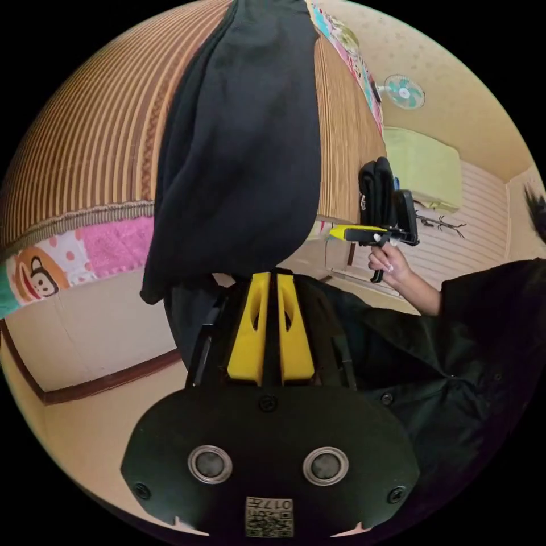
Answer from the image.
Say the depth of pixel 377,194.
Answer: Roughly 18.9 inches.
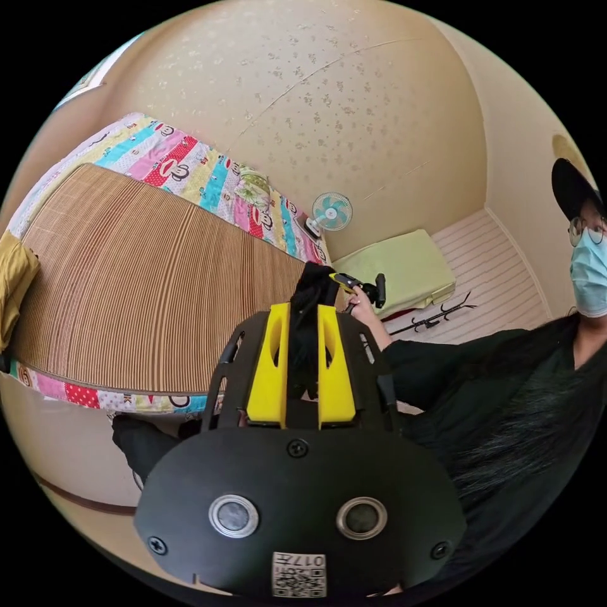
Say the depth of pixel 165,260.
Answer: Roughly 18.9 inches.
